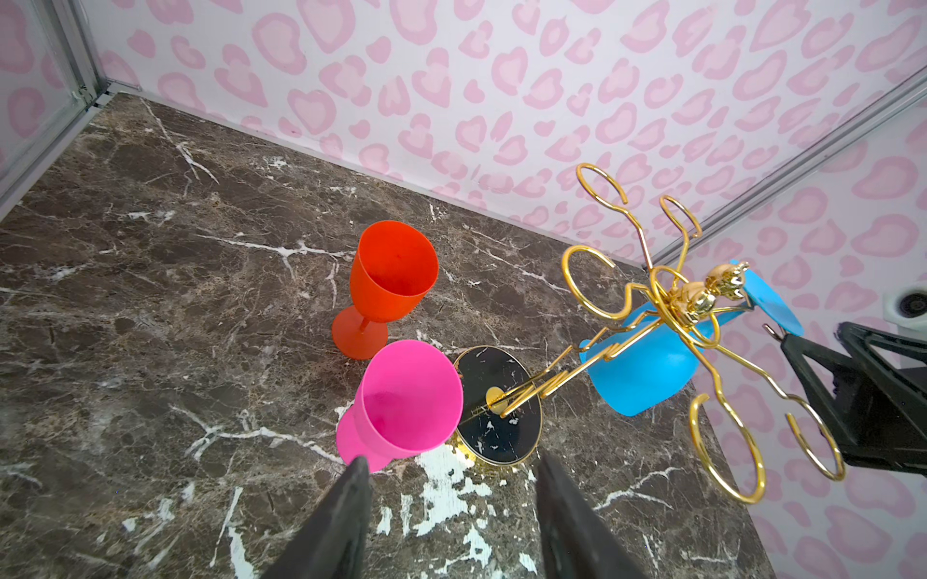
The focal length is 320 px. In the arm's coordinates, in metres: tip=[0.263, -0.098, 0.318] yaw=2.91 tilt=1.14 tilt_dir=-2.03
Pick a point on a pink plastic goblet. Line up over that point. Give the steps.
Pink plastic goblet: pixel (400, 419)
Going straight down, the gripper lands at: (308, 524)
Gap right in the image ≈ 0.062 m
Gap up in the image ≈ 0.081 m
Image right, in the arm's axes = (cos(yaw), sin(yaw)) = (cos(2.91), sin(2.91)) = (-0.973, 0.230)
Image up, in the arm's axes = (-sin(yaw), cos(yaw)) = (-0.230, -0.973)
Move = gap right × image right + gap up × image up = 0.062 × (-0.973, 0.230) + 0.081 × (-0.230, -0.973) = (-0.079, -0.065) m
New position = tip + move = (0.263, -0.098) + (-0.079, -0.065) = (0.184, -0.163) m
Distance to move = √((-0.079)² + (-0.065)²) = 0.102 m
Lined up to begin with (within 0.02 m)? 0.102 ≥ 0.02, so no
